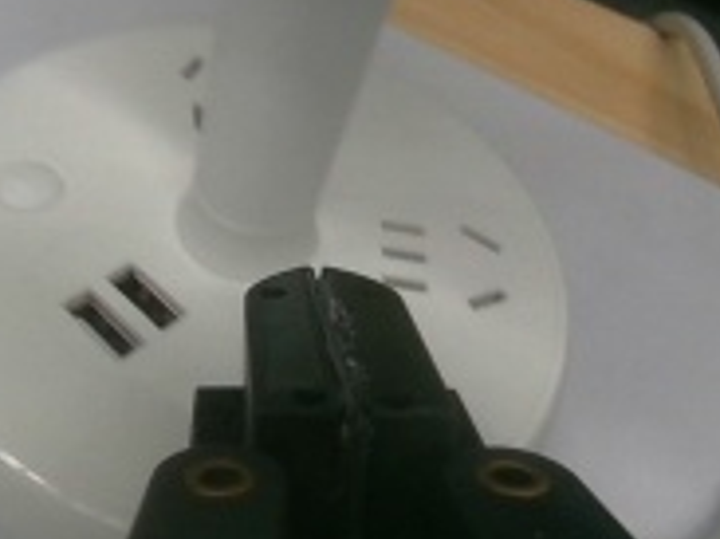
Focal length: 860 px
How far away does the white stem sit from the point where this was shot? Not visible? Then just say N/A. 11.0 centimeters
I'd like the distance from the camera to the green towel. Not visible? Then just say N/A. N/A
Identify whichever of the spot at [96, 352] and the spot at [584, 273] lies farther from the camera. the spot at [584, 273]
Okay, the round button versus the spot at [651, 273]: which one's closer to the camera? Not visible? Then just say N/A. the round button
